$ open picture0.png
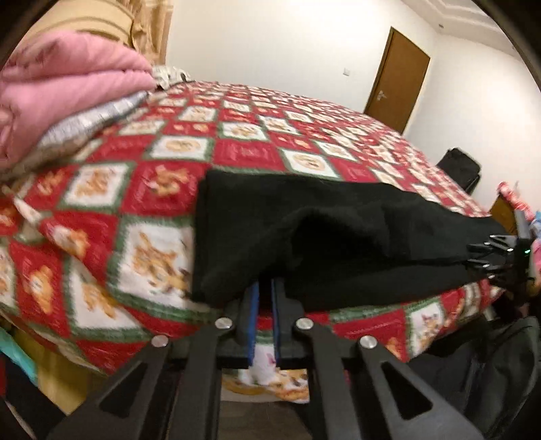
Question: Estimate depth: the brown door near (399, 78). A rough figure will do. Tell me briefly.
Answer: Depth: 180 centimeters.

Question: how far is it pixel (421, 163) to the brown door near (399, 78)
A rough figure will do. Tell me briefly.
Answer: Looks like 245 centimeters.

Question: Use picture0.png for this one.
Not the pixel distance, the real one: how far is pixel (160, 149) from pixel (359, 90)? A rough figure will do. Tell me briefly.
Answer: I get 283 centimeters.

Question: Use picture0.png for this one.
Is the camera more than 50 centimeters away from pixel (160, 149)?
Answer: no

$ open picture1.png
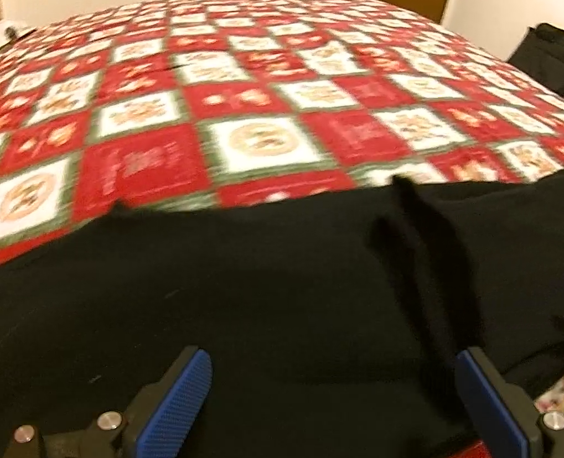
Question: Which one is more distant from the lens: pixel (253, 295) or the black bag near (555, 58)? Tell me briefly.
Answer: The black bag near (555, 58).

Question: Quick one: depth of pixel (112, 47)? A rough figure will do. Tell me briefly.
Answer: Close to 47 centimeters.

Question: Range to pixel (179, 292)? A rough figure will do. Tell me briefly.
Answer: Roughly 14 centimeters from the viewpoint.

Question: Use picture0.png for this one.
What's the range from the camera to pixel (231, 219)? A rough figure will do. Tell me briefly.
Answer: 16 centimeters or so.

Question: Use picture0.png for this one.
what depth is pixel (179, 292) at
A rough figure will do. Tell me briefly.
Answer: Its depth is about 14 centimeters.

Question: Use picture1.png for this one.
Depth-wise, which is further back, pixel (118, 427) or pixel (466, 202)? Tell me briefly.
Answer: The more distant is pixel (466, 202).

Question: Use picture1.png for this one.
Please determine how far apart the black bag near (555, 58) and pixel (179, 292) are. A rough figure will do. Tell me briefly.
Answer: It comes to 259 centimeters.

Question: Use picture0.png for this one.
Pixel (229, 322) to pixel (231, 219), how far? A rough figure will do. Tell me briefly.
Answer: Best guess: 9 centimeters.

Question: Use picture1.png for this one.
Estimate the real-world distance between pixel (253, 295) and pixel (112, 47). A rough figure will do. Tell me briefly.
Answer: ~55 centimeters

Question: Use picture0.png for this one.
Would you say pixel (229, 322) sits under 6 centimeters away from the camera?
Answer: no

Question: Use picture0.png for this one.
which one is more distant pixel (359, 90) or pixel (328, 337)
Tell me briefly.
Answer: I'd go with pixel (359, 90).

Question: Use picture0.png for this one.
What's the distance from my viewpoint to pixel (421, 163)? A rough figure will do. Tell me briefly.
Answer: Roughly 67 centimeters.

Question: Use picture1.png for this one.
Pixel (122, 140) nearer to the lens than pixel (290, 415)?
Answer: no

